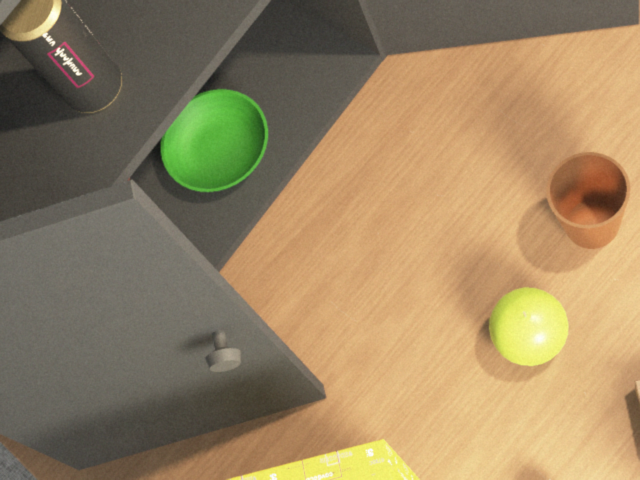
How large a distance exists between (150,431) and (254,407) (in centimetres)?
9.8

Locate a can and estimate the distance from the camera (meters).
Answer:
(64, 53), 1.017 meters

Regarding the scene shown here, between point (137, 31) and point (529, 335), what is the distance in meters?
0.43

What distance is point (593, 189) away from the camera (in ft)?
4.04

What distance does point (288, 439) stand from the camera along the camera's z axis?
1240mm

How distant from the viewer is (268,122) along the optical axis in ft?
4.42

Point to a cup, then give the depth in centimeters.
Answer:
[589,198], 124.7 centimeters

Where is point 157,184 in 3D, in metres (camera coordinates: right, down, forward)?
(-0.168, -0.057, 1.353)

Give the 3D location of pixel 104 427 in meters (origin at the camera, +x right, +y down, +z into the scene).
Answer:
(-0.192, 0.167, 1.170)

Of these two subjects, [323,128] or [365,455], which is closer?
[365,455]

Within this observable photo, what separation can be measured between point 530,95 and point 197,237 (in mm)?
362

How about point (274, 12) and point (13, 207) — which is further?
point (274, 12)

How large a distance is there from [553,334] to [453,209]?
0.18m

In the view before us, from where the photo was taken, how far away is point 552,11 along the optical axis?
1.28 m

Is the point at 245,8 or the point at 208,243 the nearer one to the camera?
the point at 245,8

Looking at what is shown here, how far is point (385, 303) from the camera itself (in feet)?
4.15

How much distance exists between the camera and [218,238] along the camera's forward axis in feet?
4.32

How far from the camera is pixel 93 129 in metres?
1.10

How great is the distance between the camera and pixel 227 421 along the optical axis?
123.8 cm
